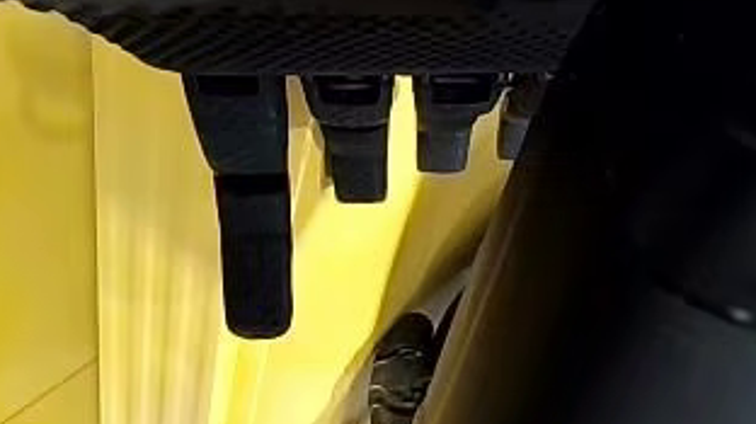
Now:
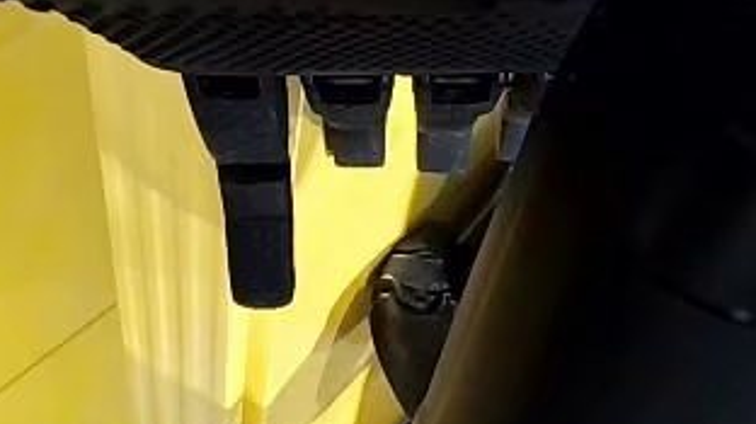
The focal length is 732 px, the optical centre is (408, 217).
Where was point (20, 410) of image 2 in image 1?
out of view
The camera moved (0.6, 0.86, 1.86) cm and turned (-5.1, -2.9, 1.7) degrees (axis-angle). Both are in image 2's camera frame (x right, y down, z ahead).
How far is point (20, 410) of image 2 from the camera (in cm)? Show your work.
Same point in image 1: out of view, so can't triangulate
Depth by eye ≈ 70.1 cm
